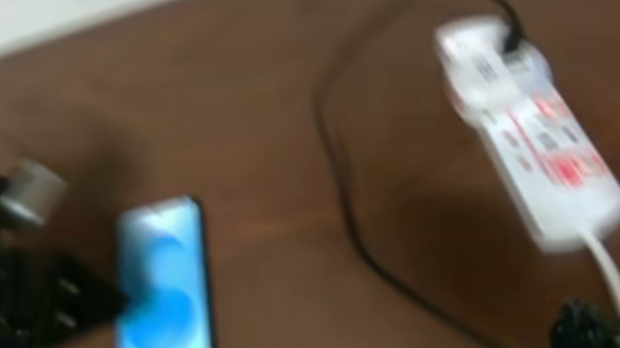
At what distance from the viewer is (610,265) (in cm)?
37.6

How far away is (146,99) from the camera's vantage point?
22.13 inches

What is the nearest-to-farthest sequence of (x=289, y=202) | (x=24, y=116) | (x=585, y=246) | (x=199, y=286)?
(x=585, y=246)
(x=199, y=286)
(x=289, y=202)
(x=24, y=116)

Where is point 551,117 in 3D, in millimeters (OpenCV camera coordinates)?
(182, -43, 430)

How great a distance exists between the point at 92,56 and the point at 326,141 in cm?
31.3

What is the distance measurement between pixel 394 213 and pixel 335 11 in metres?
0.24

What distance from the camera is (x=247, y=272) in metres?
0.44

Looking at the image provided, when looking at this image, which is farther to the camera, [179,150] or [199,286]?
[179,150]

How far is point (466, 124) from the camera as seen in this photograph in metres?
0.47

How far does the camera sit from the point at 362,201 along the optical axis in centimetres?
45.1

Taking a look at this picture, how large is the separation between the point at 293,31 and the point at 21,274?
1.181 feet

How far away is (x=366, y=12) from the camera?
22.26 inches

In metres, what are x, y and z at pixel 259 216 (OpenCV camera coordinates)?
(-0.043, 0.035, 0.461)

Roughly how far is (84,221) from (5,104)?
21.6 centimetres

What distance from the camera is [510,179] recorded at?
41.5 centimetres

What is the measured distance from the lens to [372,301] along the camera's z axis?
40.5 centimetres

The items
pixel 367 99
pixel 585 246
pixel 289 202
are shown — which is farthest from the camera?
pixel 367 99

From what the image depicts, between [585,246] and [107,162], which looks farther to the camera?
[107,162]

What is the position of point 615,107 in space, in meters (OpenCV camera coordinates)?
(0.241, -0.053, 0.453)

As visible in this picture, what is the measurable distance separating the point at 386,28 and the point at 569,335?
0.49 m

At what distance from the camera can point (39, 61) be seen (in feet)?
2.07

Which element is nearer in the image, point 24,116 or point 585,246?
point 585,246

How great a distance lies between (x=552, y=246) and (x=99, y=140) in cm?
41.8
